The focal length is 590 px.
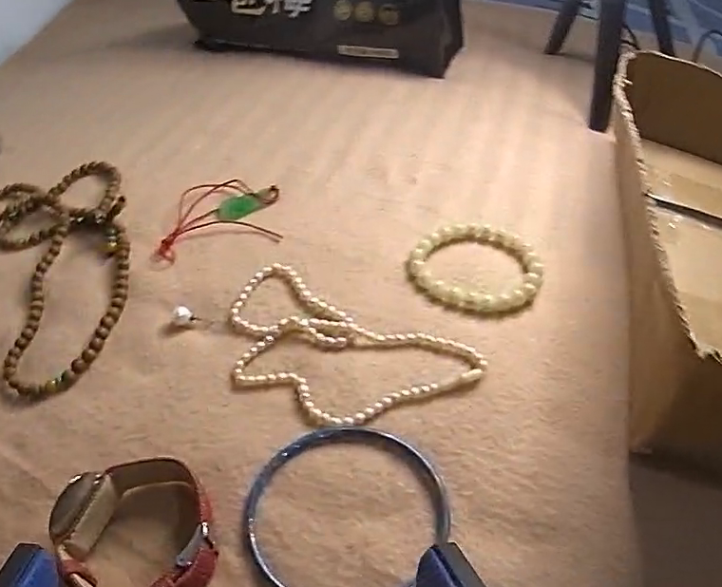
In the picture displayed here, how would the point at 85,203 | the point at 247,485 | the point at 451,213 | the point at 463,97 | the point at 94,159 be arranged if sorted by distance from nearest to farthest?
the point at 247,485, the point at 451,213, the point at 85,203, the point at 94,159, the point at 463,97

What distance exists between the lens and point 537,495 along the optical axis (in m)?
0.20

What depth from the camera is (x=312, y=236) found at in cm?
29.1

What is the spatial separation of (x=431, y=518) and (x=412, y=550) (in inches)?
0.53

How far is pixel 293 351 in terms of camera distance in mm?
240

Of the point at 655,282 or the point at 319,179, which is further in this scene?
the point at 319,179

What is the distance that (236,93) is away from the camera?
0.41 metres

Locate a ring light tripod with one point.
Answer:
[609,3]

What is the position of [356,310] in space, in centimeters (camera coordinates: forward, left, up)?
(25.6, 0.2, -0.7)

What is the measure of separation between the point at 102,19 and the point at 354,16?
1.142 ft

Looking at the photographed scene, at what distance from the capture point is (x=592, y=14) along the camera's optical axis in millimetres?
593

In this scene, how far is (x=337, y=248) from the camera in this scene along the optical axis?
28.5 centimetres

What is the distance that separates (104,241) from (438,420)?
0.20 metres

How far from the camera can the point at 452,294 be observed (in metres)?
0.26

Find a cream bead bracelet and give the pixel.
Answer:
(476, 269)

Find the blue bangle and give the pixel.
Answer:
(343, 525)

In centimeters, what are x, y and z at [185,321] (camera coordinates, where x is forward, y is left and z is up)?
(25.2, 7.8, -1.2)

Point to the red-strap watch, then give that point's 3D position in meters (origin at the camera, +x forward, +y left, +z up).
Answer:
(136, 535), at (0.185, 0.079, -0.086)

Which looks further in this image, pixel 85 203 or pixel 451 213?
pixel 85 203

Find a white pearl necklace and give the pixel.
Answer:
(343, 345)

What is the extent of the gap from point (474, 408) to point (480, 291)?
63mm

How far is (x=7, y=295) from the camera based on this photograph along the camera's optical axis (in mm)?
274
